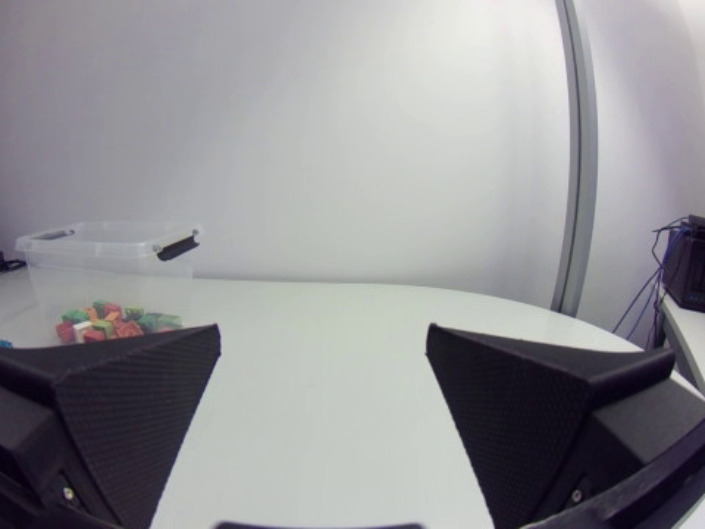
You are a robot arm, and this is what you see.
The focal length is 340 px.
Find the depth of pixel column 317, row 102.
71.2 centimeters
Find the depth of pixel column 398, row 155.
76.3 centimeters
Find the depth of pixel column 77, row 328.
36.1 centimeters
Find the depth of pixel column 341, row 19.
65.8 centimeters
Find the depth of pixel column 579, row 112.
53.7 centimeters
Find the depth of pixel column 508, row 191.
81.2 centimeters
Pixel column 75, row 100 is less than 40 centimeters from camera, true? Reply YES or NO.
NO
